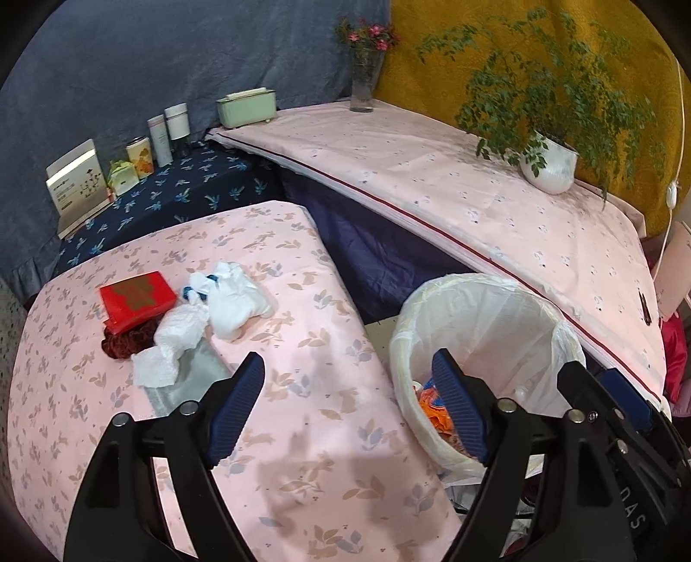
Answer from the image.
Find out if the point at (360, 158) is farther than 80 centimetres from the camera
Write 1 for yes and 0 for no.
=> 0
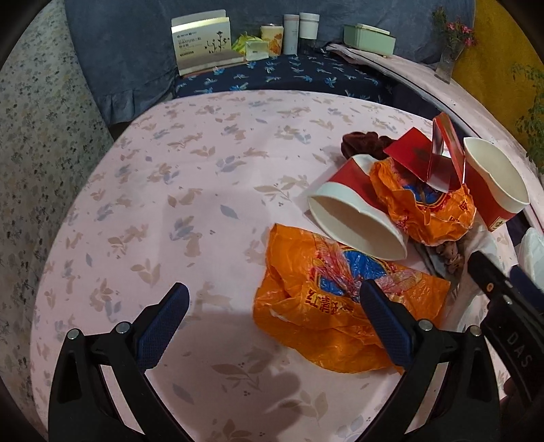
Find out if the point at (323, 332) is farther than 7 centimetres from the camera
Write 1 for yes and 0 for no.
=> 1
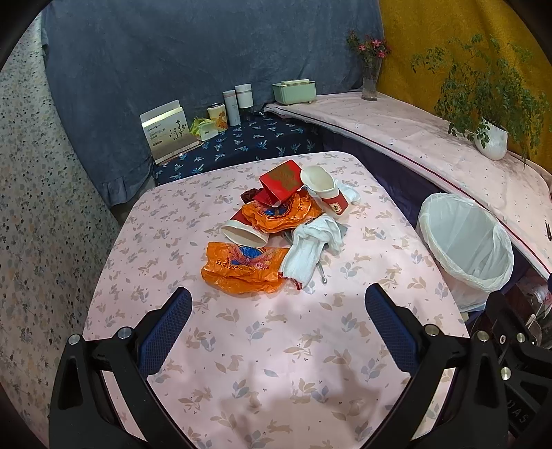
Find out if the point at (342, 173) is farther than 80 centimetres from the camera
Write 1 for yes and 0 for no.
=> 0
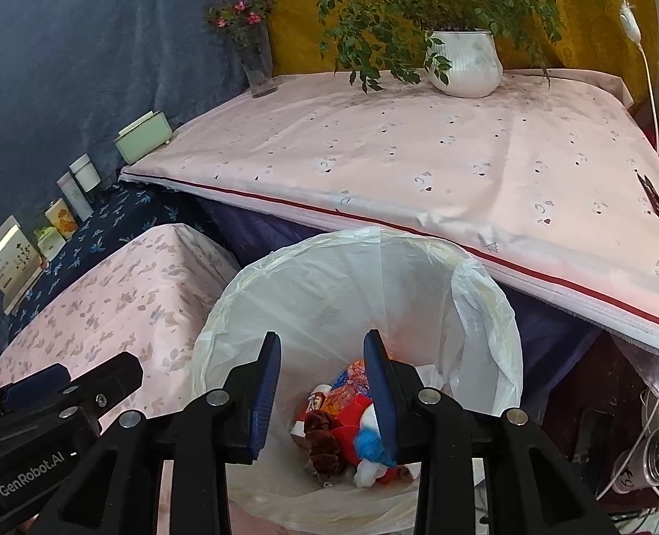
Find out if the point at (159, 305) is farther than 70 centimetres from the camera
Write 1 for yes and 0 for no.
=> 0
